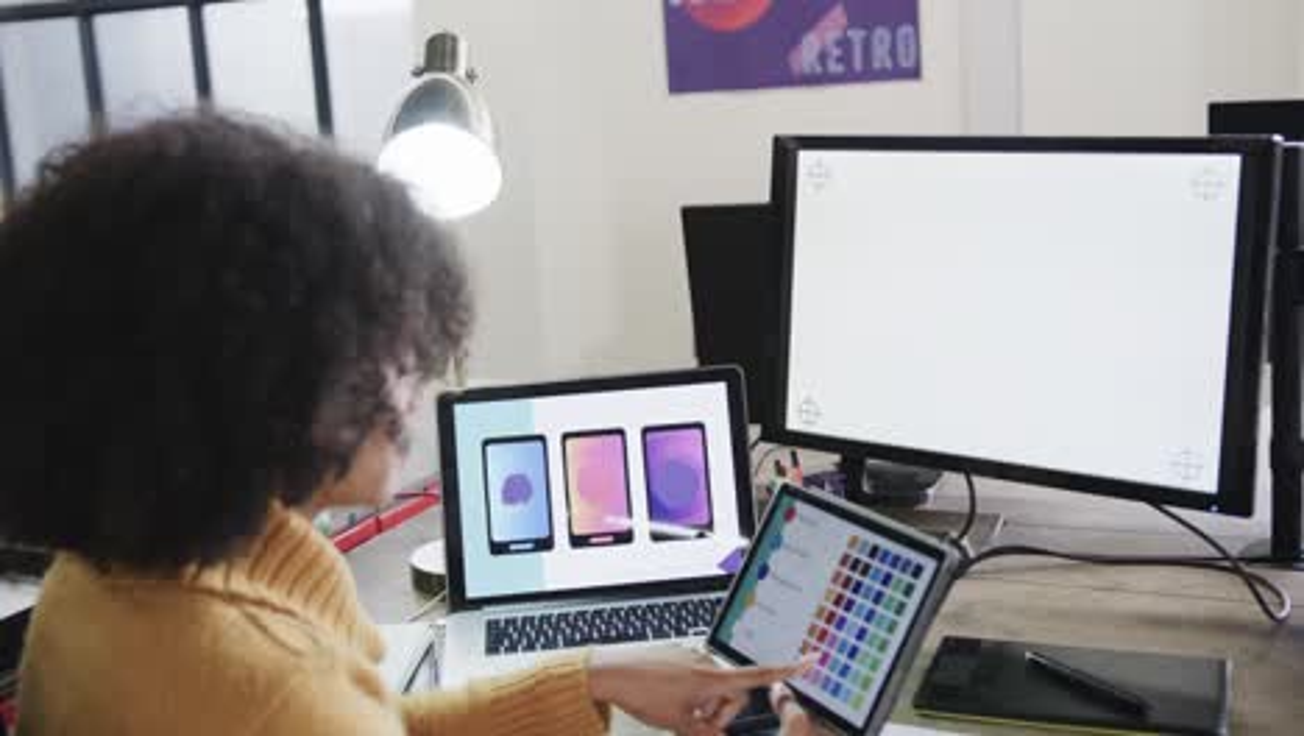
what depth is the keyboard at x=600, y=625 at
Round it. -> About 2.4 m
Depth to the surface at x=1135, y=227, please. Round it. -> About 2.2 m
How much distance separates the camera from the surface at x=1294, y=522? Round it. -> About 2.5 m
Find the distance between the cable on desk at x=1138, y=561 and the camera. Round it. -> About 2.5 m
